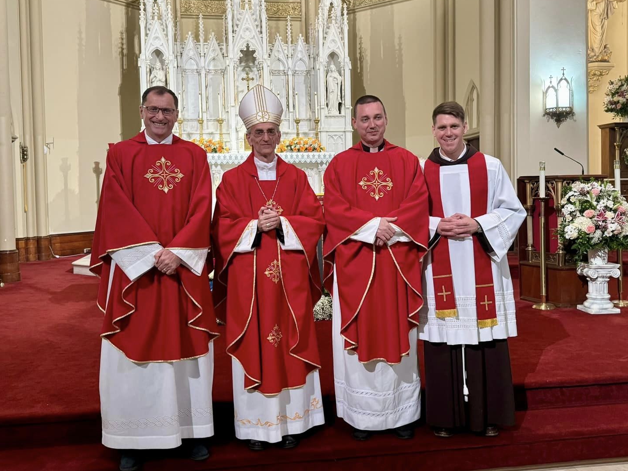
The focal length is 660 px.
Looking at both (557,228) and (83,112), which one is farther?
(83,112)

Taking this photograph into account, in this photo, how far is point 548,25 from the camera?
9.36 metres

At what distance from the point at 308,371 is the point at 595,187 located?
4.13 metres

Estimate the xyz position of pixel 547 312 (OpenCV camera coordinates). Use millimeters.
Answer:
(2318, 759, 6519)

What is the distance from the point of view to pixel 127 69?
13820mm

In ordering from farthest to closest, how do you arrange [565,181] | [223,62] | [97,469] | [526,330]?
[223,62], [565,181], [526,330], [97,469]

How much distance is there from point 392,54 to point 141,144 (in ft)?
38.4

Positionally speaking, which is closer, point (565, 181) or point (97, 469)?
point (97, 469)

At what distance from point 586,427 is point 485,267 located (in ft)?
3.85

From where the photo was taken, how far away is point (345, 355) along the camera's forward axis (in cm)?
364

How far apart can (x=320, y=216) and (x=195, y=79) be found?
988cm

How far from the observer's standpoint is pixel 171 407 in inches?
132

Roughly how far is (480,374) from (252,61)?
1050 cm

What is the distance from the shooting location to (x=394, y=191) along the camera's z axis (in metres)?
3.63

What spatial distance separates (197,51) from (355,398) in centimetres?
1055

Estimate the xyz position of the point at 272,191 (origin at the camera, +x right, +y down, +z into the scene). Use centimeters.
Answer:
(-23, -24, 360)

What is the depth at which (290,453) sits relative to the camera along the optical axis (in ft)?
11.6

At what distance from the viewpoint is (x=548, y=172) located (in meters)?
9.46

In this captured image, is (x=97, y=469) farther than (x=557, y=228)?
No

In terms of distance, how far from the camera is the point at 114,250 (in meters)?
3.27

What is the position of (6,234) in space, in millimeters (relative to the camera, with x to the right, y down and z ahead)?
(-4289, -14, 9213)

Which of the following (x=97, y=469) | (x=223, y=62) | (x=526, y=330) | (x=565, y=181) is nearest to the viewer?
(x=97, y=469)

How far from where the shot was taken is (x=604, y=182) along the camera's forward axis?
6.72 metres
